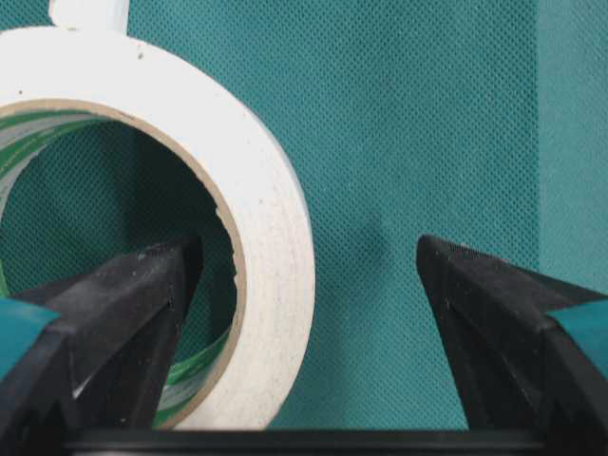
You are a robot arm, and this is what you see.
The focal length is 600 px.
In camera coordinates, the point at column 606, row 125 has a depth of 8 in.
Measured from the camera, the point at column 353, row 319 is 8 in away.
The point at column 442, row 68 is at a depth of 7 in.
In this image, the depth of the point at column 546, row 62 is roughly 7 in.
As far as I can tell, the point at column 602, row 268 is 8 in from the camera.
